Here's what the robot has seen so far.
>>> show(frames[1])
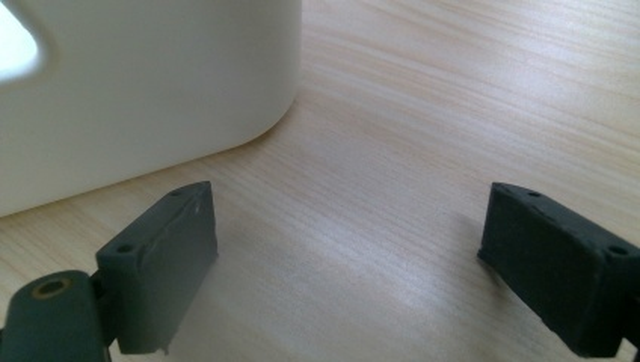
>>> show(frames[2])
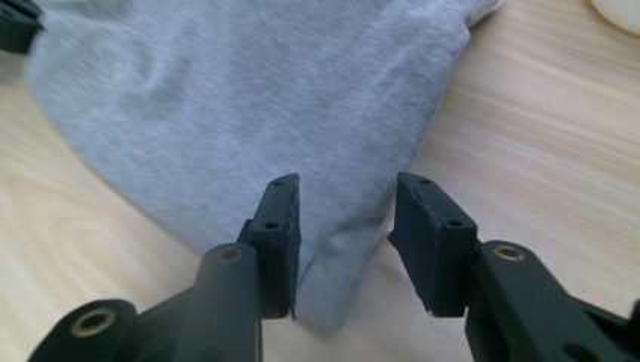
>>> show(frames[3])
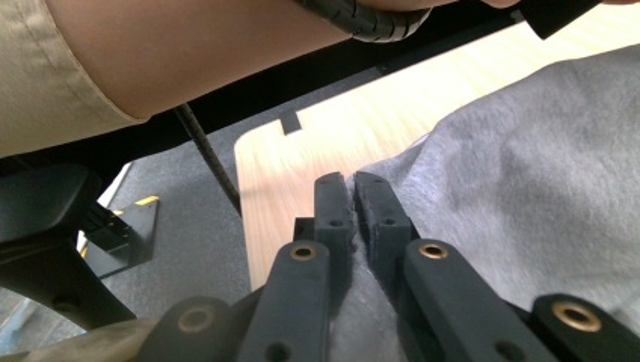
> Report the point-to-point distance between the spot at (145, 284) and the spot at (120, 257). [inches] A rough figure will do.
8 inches
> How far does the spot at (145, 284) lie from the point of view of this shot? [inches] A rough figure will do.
45 inches
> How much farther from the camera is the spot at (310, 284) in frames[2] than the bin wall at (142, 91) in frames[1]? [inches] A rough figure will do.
1 inch
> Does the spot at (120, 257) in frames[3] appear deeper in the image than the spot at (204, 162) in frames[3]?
No
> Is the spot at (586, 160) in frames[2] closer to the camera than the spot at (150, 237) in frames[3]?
Yes
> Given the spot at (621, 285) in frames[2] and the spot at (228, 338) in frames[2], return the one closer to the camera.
The spot at (228, 338) in frames[2]
